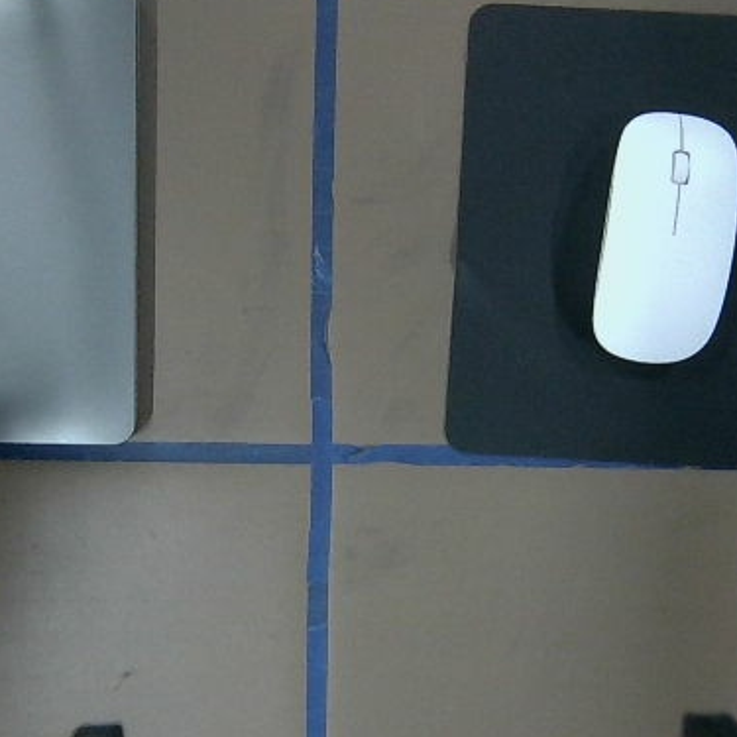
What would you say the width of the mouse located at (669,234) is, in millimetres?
About 59 millimetres across.

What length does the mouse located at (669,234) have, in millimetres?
It's about 112 millimetres long.

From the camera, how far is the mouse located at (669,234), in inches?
The camera is 16.0 inches from the mouse located at (669,234).

